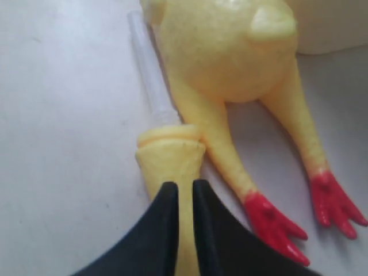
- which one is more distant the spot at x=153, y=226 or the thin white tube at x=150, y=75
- the thin white tube at x=150, y=75
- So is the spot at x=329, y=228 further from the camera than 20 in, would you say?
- no
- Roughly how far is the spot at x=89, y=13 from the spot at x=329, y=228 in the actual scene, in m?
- 0.232 m
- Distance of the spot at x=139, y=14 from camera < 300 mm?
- yes
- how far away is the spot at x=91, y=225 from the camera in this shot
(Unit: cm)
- 16.8 cm
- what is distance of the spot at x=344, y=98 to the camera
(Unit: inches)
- 8.9 in
